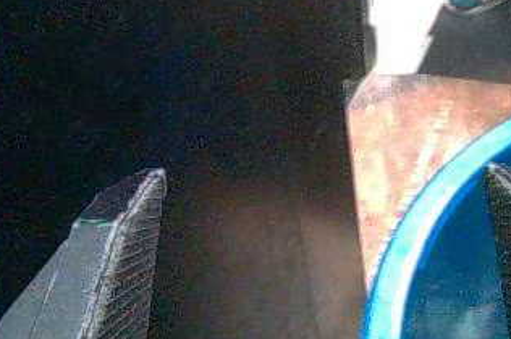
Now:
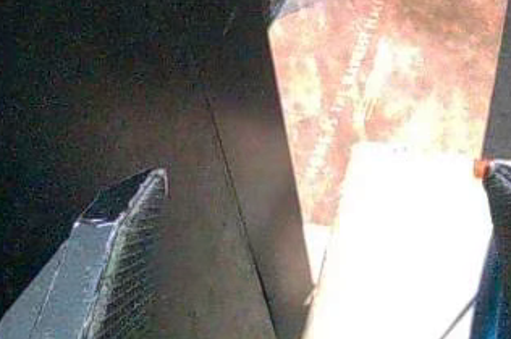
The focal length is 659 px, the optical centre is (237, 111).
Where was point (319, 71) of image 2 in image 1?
[386, 168]
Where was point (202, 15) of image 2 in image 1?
[298, 130]
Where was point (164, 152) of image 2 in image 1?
[258, 263]
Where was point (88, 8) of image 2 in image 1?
[208, 132]
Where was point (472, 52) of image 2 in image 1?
out of view
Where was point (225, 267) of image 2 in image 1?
out of view
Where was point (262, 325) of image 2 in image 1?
out of view
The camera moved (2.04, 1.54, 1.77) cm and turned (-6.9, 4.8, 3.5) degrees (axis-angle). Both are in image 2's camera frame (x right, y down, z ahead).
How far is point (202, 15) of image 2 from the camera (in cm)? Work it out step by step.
Match in image 1: (298, 130)
Lens distortion: small
With the camera's turn undone = (298, 130) rotated by (6.9, -4.8, -3.5) degrees = (241, 48)
Parallax in x = 241 − 202 = 39 px
Pixels from centre = 241 − 237 = 4 px
Depth = (focal length × move right − pixels from centre × move ahead) / parallax = (659 × 2.04 − 4 × 1.77) / 39 = (1344.36 − 7.08) / 39 = 1337.28 / 39 = 34.3 cm
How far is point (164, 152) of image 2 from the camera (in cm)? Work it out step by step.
Match in image 1: (258, 263)
Lens distortion: small
With the camera's turn undone = (258, 263) rotated by (6.9, -4.8, -3.5) degrees = (210, 181)
Parallax in x = 210 − 164 = 46 px
Pixels from centre = 210 − 237 = -27 px
Depth = (focal length × move right − pixels from centre × move ahead) / parallax = (659 × 2.04 − (-27) × 1.77) / 46 = (1344.36 − (-47.79)) / 46 = 1392.15 / 46 = 30.3 cm
